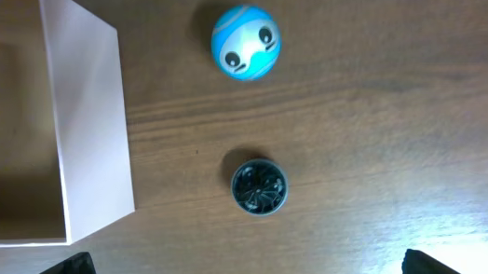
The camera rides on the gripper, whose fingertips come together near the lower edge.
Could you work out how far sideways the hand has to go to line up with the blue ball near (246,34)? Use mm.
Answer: right 3mm
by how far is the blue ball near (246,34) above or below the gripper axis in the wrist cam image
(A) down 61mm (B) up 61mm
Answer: (B) up 61mm
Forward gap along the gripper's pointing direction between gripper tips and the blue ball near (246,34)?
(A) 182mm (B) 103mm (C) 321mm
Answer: (A) 182mm
